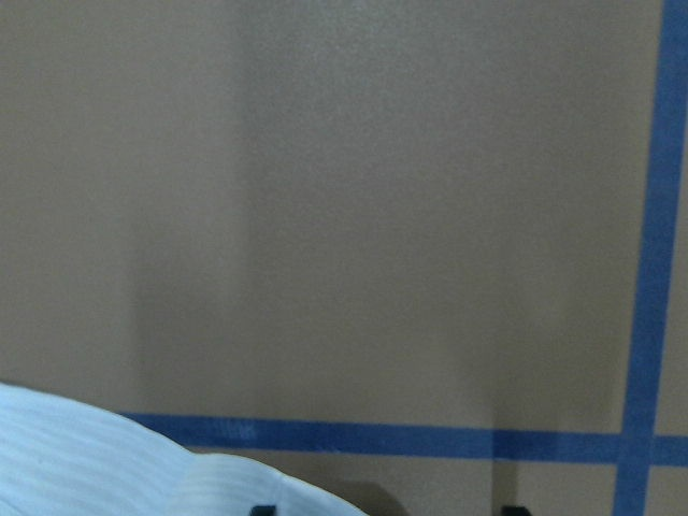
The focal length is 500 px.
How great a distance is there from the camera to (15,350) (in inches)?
6.07

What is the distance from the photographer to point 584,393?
153 mm

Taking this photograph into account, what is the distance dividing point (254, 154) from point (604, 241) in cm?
10.8

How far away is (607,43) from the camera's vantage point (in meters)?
0.144

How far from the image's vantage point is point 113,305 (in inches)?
6.00

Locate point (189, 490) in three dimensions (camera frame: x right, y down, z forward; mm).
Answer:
(-47, 72, 152)

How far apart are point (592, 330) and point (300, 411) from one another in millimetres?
93

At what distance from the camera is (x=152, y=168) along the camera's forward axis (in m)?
0.149

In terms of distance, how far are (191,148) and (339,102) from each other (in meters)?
0.046

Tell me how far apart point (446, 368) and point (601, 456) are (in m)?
0.056

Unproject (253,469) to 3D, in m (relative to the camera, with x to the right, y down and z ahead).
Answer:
(-0.028, 0.065, 0.151)

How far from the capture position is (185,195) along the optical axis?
0.490 ft

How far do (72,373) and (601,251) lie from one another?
0.545 feet

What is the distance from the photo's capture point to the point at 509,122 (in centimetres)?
14.6

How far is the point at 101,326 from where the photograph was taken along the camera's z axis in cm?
15.3

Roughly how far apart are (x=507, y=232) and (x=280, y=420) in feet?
0.296

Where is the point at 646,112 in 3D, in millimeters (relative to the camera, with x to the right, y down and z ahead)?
(88, -42, 145)

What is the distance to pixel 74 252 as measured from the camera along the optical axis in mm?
151
